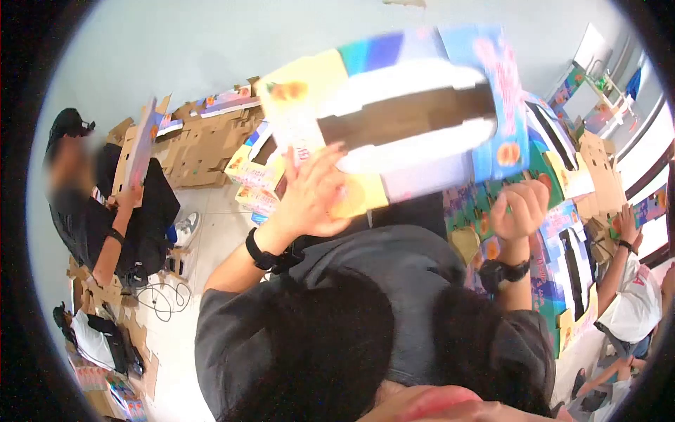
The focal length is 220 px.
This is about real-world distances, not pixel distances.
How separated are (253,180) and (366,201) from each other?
504 millimetres

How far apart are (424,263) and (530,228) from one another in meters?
0.226

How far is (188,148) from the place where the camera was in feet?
3.788

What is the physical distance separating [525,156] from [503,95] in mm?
117

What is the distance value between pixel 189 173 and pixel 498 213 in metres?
1.519

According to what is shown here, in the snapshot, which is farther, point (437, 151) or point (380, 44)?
point (437, 151)

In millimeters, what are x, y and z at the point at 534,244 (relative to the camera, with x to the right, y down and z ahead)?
(452, 90, 396)

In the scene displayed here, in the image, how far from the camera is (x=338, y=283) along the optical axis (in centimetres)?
29.6

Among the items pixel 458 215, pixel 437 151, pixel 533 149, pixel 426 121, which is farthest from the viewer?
pixel 458 215

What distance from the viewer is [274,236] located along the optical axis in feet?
0.998

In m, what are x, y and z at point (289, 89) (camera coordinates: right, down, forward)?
(-0.091, -0.165, 0.255)

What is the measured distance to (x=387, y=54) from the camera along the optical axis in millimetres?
230

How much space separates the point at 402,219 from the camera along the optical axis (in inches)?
17.13

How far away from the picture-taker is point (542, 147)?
37.6 centimetres

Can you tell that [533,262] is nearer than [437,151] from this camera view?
No

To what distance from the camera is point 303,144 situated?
0.294 meters

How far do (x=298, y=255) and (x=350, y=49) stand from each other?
0.330m

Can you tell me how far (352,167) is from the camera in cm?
30.4

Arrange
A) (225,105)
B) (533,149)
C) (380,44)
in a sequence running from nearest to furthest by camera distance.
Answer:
(380,44), (533,149), (225,105)

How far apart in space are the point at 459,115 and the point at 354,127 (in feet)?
0.672

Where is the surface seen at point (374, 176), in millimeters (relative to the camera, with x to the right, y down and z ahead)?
(28, -46, 308)

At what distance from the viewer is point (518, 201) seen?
214 millimetres
